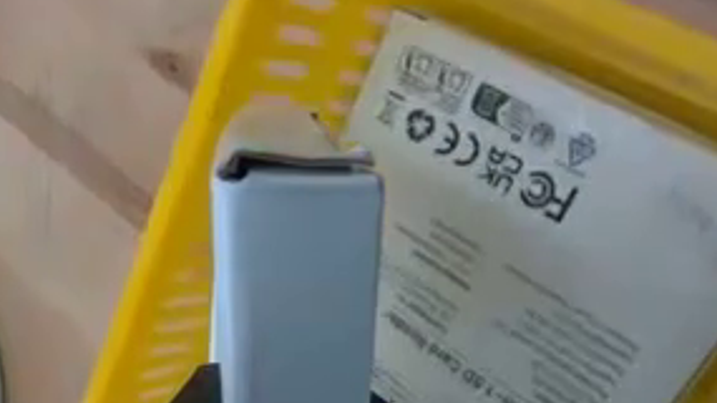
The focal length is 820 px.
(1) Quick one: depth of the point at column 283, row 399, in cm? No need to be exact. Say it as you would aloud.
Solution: seven centimetres
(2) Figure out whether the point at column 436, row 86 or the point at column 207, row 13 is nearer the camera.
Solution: the point at column 436, row 86
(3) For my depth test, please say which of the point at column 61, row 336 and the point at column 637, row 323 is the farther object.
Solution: the point at column 61, row 336
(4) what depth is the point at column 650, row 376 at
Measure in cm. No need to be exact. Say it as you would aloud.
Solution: sixteen centimetres
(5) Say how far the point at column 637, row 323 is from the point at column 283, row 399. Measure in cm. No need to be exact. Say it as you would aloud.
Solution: ten centimetres
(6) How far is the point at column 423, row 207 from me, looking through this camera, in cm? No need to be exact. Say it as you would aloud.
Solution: eighteen centimetres
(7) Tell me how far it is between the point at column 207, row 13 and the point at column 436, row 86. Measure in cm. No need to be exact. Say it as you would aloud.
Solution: eight centimetres
